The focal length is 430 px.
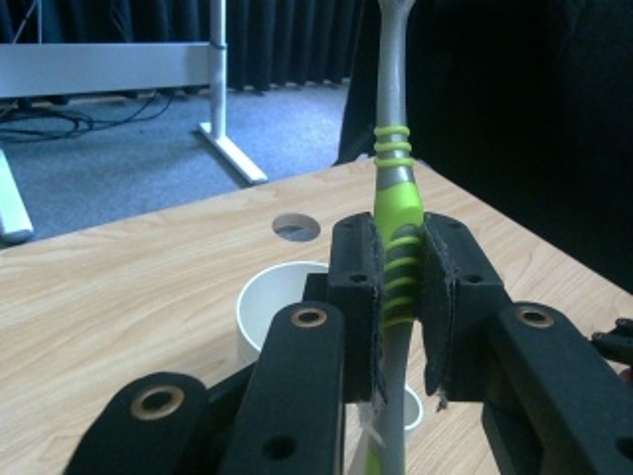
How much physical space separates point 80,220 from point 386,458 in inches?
58.18

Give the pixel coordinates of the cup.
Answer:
(277, 305)

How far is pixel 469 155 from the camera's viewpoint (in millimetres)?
1419

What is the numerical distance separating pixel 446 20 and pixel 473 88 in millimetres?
247

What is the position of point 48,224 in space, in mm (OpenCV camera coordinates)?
(-790, -38, 1345)

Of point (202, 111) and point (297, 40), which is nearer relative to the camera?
point (202, 111)

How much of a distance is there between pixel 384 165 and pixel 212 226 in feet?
1.13

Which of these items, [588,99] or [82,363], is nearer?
[82,363]

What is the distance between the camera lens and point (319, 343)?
0.07m

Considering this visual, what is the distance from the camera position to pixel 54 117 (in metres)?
1.86

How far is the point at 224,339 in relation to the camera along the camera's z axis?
1.069 feet

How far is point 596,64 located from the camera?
1.04 meters

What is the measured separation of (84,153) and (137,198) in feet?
1.20

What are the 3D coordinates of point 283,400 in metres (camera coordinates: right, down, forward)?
(-0.004, 0.021, 0.056)

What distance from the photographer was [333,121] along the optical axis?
2265mm

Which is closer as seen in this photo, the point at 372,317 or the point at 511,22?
the point at 372,317

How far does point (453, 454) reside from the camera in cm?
27.4

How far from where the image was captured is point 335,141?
2.08 metres

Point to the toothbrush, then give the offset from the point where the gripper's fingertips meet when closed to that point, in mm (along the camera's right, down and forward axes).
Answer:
(396, 212), offset (-1, -13, -11)
